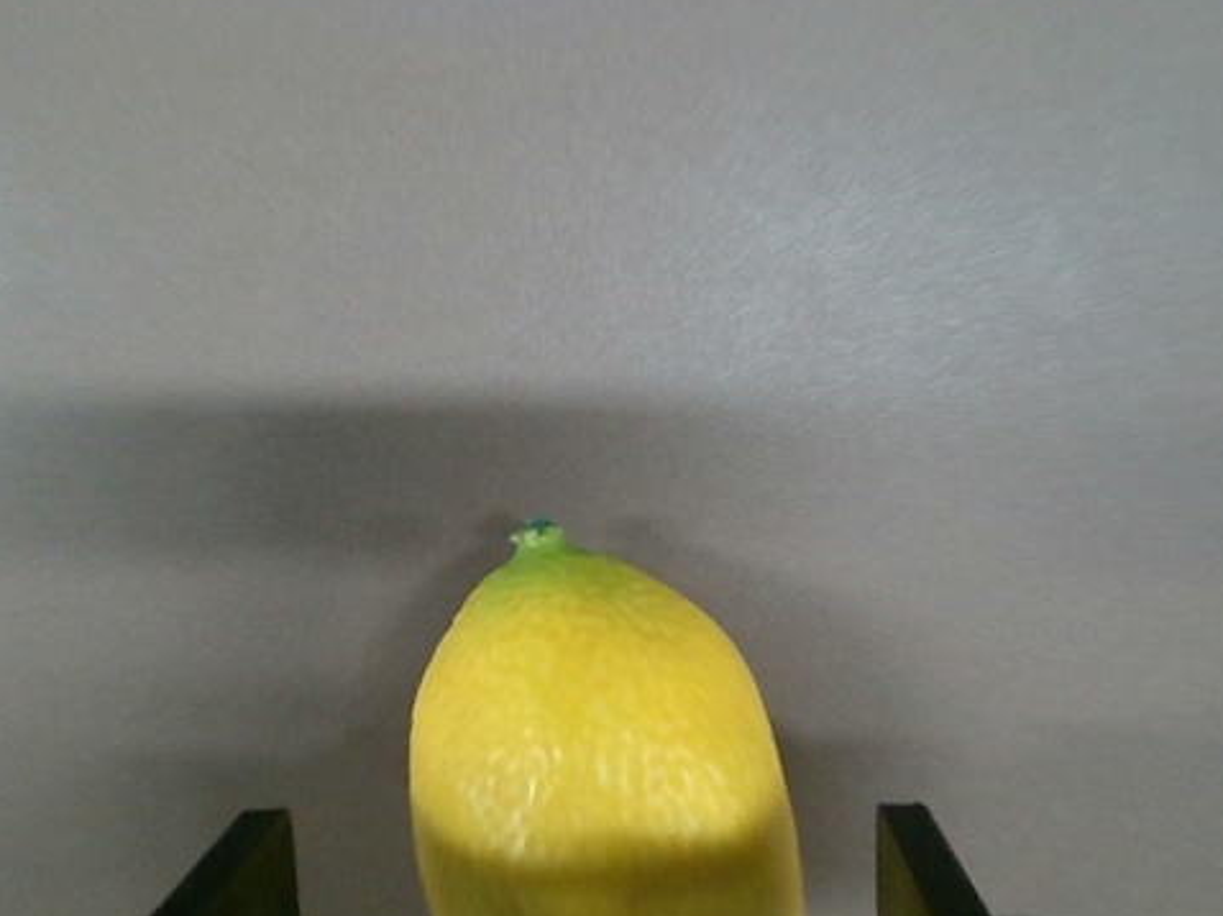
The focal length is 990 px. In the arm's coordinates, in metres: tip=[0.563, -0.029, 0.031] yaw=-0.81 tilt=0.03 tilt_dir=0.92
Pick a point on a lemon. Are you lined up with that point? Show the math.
Lemon: pixel (610, 817)
Where the gripper would land: (588, 822)
Gap right in the picture ~ 0.005 m
Gap up in the picture ~ 0.014 m
Picture right, in the arm's axes = (cos(yaw), sin(yaw)) = (cos(-0.81), sin(-0.81)) = (0.689, -0.724)
Picture up, in the arm's axes = (-sin(yaw), cos(yaw)) = (0.724, 0.689)
Move = gap right * picture right + gap up * picture up = 0.005 * (0.689, -0.724) + 0.014 * (0.724, 0.689) = (0.014, 0.006) m
Target = tip + move = (0.563, -0.029) + (0.014, 0.006) = (0.577, -0.023) m
Distance to move = sqrt(0.014**2 + 0.006**2) = 0.015 m
Lined up (within 0.02 m)? 0.015 < 0.02, so yes
